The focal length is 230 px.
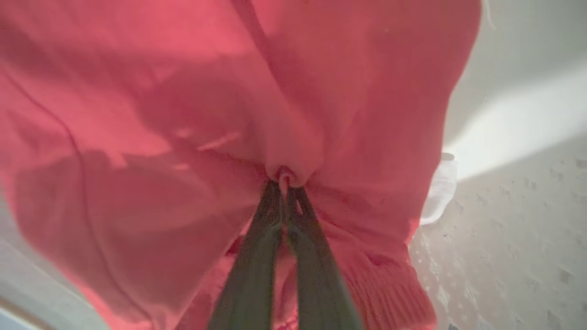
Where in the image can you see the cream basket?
(513,219)

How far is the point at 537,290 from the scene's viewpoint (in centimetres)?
17.2

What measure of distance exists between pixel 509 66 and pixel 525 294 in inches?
7.82

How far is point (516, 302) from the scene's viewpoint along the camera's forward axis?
185 mm

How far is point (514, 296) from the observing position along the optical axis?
18.2 centimetres

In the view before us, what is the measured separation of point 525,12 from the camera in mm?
90

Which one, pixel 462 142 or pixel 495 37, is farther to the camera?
pixel 462 142

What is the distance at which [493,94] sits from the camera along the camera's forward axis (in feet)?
0.362

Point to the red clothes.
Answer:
(192, 119)

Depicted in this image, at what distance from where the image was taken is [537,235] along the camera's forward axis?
0.146 m

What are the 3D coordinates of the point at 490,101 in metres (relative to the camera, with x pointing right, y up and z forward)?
(0.101, 0.029, 0.112)

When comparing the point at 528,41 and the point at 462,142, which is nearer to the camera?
the point at 528,41

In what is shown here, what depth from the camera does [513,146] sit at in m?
0.121

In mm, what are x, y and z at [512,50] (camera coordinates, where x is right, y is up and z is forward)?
(102, 50, 99)

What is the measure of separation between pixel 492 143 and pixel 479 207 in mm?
48

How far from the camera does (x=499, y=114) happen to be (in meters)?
0.114

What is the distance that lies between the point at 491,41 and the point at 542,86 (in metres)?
0.034

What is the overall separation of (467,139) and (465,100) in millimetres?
23
